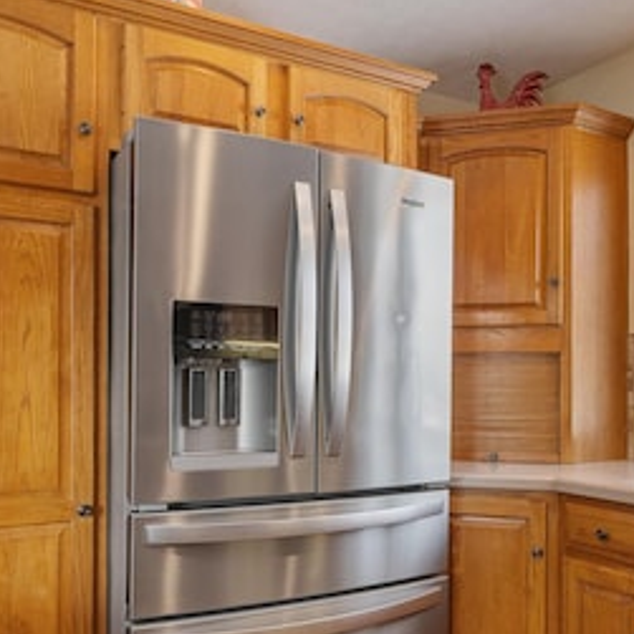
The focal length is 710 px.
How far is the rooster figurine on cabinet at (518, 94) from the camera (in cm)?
279.5
